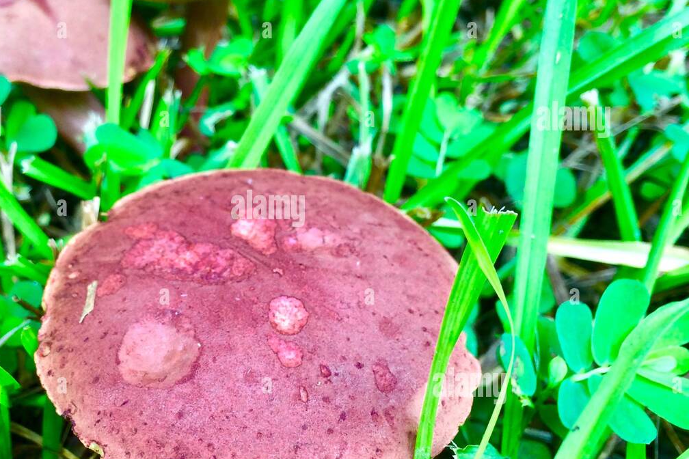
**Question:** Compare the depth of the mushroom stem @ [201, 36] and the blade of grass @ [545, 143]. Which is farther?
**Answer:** mushroom stem

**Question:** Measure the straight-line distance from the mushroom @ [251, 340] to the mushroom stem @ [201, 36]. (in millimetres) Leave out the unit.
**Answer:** 135

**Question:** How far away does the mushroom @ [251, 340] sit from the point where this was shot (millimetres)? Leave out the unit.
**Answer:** 151

